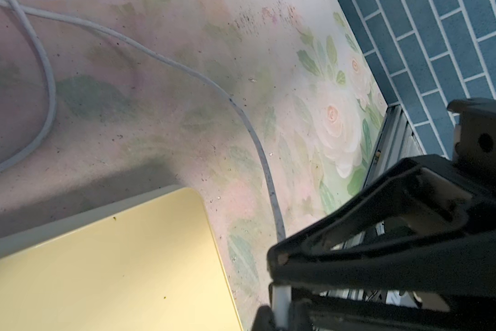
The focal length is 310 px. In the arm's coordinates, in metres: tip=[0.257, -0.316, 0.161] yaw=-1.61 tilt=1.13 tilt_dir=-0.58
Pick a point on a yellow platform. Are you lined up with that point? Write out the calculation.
Yellow platform: at (91, 302)
Where the gripper would land if lowered straight down: (126, 295)
Offset right in the image ≈ -0.017 m
Offset up in the image ≈ -0.003 m
Image right, in the arm's axes = (cos(yaw), sin(yaw)) = (cos(-1.61), sin(-1.61)) = (-0.039, -0.999)
Image up, in the arm's axes = (-sin(yaw), cos(yaw)) = (0.999, -0.039)
Move = offset right * image right + offset up * image up = -0.017 * (-0.039, -0.999) + (-0.003) * (0.999, -0.039) = (-0.002, 0.017) m
New position = tip + move = (0.257, -0.316) + (-0.002, 0.017) = (0.255, -0.299) m
Length of the move = sqrt((-0.002)^2 + 0.017^2) = 0.017 m
Lined up (within 0.02 m)? 0.017 < 0.02, so yes
